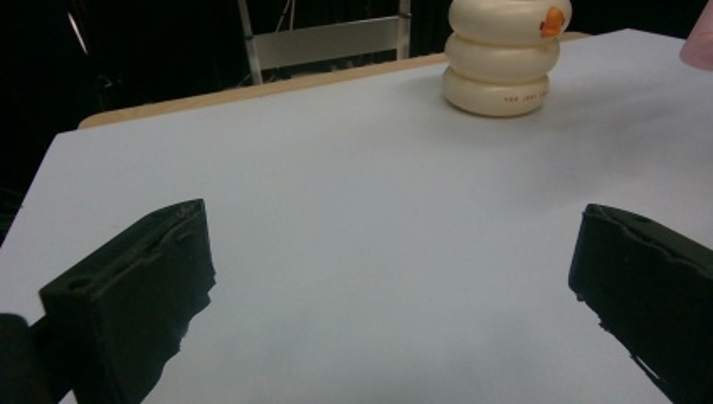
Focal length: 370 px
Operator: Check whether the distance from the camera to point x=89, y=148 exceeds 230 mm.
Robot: Yes.
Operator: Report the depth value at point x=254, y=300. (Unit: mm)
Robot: 189 mm.
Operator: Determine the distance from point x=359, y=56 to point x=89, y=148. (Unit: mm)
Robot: 1728 mm.
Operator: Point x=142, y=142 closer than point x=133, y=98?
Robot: Yes.
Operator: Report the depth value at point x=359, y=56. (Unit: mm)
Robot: 1884 mm.
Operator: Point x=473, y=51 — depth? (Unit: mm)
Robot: 319 mm.
